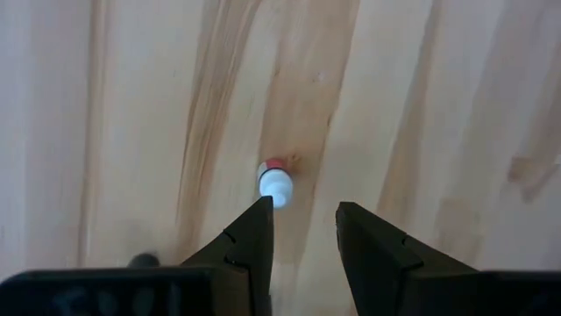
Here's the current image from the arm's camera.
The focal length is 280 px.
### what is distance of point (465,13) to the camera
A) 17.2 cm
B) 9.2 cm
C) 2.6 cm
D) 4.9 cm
A

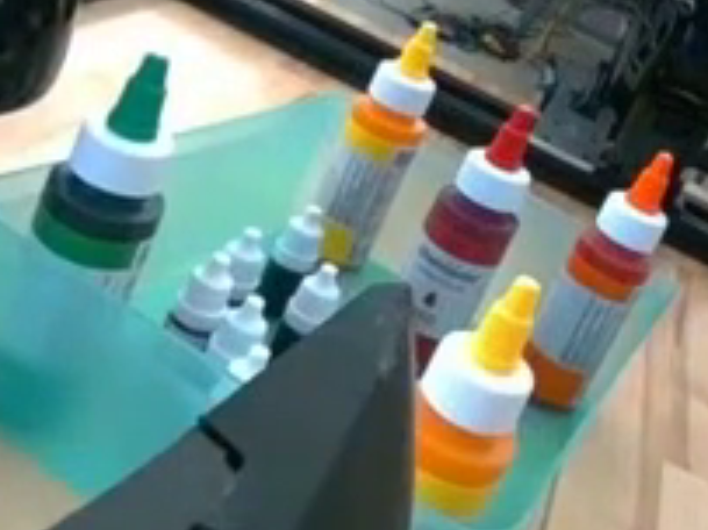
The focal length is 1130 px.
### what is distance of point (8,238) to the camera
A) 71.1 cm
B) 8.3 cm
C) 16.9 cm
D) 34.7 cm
D

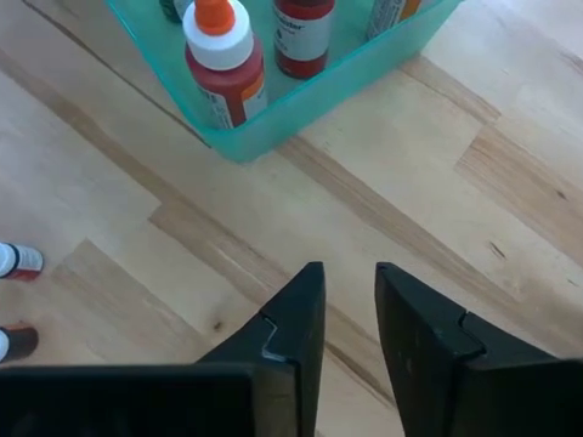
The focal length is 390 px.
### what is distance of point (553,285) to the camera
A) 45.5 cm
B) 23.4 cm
B

